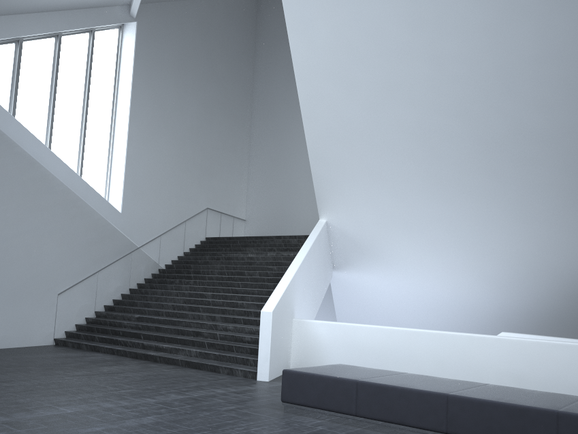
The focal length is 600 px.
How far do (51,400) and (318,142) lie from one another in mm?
8880

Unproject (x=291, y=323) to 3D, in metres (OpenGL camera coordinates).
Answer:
(0.06, -2.26, -12.69)

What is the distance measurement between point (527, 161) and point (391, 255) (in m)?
5.48

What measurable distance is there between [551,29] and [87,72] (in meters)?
12.4

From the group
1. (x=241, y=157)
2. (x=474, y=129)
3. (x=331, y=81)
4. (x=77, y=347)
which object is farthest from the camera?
(x=241, y=157)

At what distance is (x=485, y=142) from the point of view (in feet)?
38.1

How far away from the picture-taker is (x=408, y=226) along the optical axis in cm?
1482

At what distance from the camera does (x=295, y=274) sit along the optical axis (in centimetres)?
1290

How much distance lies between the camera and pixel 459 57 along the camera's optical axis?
10660 millimetres

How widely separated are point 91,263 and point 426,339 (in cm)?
957

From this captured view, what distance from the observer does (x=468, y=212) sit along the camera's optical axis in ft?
43.4

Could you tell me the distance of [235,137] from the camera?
24693 mm

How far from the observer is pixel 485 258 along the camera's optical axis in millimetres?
13980

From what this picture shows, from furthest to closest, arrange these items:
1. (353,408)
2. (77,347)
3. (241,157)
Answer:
1. (241,157)
2. (77,347)
3. (353,408)

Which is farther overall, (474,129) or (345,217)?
(345,217)

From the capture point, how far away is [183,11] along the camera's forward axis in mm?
20875

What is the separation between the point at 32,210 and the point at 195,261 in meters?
6.23

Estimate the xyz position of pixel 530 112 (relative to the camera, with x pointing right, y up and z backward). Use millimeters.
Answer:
(4136, 1798, -10596)

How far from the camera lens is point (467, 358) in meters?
10.5

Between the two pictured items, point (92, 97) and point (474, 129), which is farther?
point (92, 97)

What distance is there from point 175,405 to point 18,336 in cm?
754

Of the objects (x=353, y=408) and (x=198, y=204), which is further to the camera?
(x=198, y=204)

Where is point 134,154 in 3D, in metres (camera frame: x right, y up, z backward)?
(-4.69, 1.90, -18.19)
